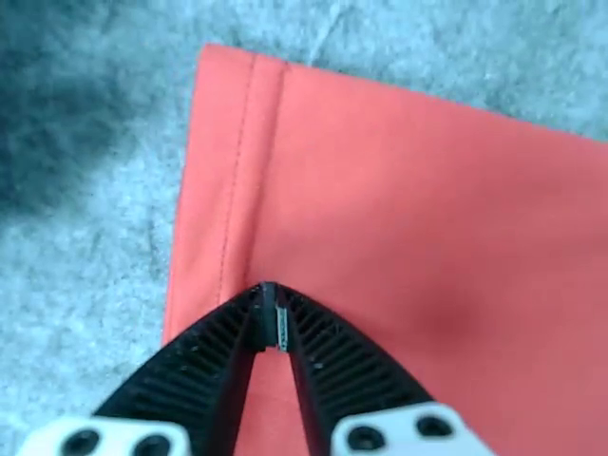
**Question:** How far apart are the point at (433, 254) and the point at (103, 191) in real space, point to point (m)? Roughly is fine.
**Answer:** 0.09 m

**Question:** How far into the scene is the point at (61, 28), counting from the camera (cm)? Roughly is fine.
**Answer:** 10 cm

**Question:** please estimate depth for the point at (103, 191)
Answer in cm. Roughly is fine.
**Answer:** 11 cm

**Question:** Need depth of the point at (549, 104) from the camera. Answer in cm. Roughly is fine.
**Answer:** 11 cm

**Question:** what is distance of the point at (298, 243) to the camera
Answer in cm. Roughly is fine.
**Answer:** 12 cm

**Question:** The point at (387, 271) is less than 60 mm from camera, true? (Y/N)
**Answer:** N

